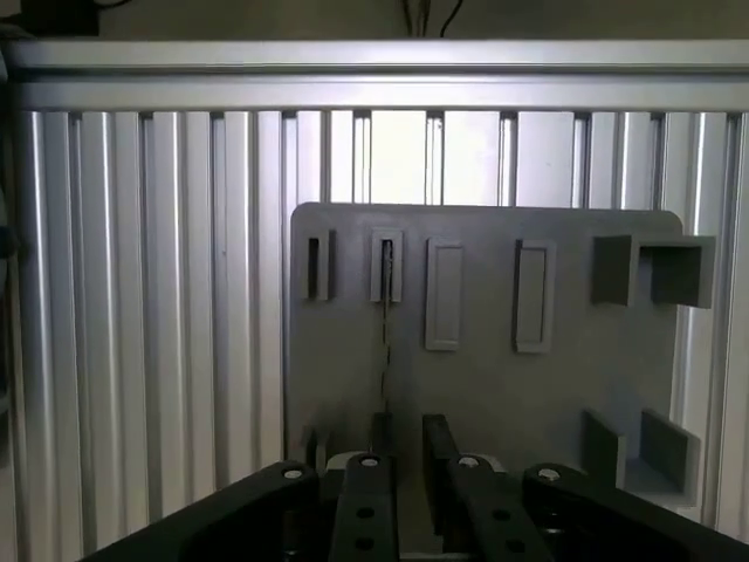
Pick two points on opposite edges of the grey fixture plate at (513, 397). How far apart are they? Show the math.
Real size ≈ 20.6 cm
Edge pixels: (290, 338), (671, 354)
Size in the image = sqrt((671 - 290)^2 + (354 - 338)^2) = 381 px
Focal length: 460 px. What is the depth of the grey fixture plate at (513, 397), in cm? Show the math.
Depth = focal length * real size / size in the image = 460 * 20.6 / 381 = 24.9 cm
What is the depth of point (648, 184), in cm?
24.9
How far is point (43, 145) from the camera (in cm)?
25.5
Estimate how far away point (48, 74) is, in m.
0.256
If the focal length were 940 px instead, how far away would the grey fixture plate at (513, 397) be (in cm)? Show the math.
Depth = focal length * real size / size in the image = 940 * 20.6 / 381 = 50.8 cm
